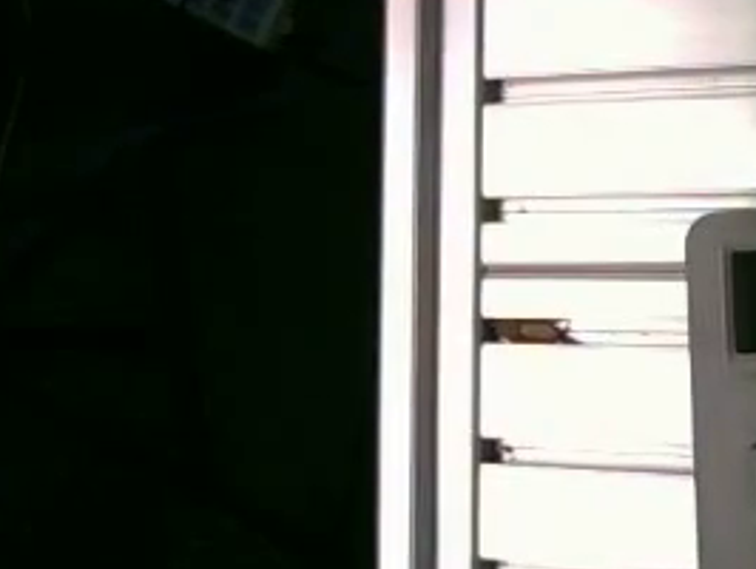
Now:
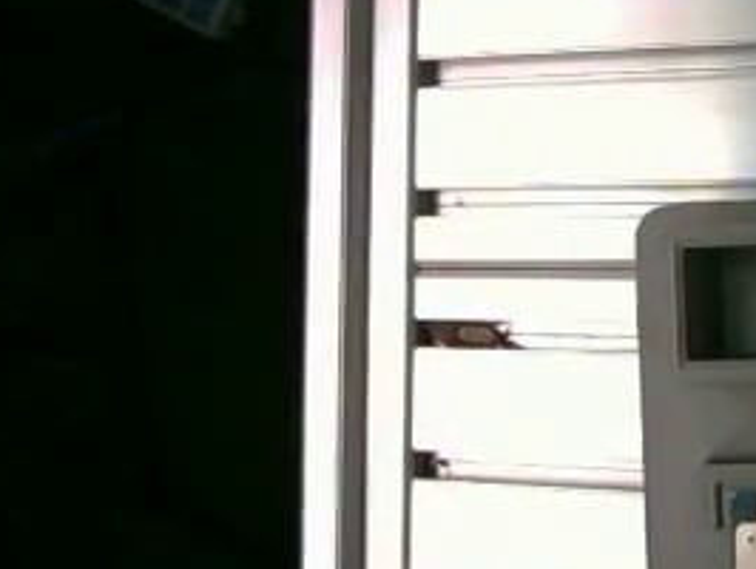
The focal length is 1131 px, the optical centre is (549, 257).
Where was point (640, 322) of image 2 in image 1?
[691, 319]
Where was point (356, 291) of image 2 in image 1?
[428, 292]
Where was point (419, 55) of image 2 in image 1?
[484, 74]
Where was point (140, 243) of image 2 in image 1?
[193, 246]
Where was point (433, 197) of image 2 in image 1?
[498, 205]
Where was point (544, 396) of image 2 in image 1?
[601, 388]
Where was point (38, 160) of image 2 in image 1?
[94, 166]
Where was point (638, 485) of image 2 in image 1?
[688, 468]
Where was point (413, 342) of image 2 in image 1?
[480, 339]
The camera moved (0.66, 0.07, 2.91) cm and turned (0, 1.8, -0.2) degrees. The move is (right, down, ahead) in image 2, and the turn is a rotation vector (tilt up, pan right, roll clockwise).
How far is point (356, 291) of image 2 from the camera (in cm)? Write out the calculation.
Match in image 1: (428, 292)
Lens distortion: small
Corrected for the turn = (428, 292) rotated by (0, -1.8, 0.2) degrees = (392, 292)
Shift in x = 392 − 356 = 36 px
Pixels from centre = 392 − 549 = -157 px
Depth = (focal length × move right − pixels from centre × move ahead) / shift = (1131 × 0.66 − (-157) × 2.91) / 36 = (746.46 − (-456.87)) / 36 = 1203.33 / 36 = 33.4 cm
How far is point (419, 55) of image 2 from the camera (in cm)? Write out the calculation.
Match in image 1: (484, 74)
Lens distortion: small
Corrected for the turn = (484, 74) rotated by (0, -1.8, 0.2) degrees = (449, 73)
Shift in x = 449 − 419 = 30 px
Pixels from centre = 449 − 549 = -100 px
Depth = (focal length × move right − pixels from centre × move ahead) / shift = (1131 × 0.66 − (-100) × 2.91) / 30 = (746.46 − (-291)) / 30 = 1037.46 / 30 = 34.6 cm
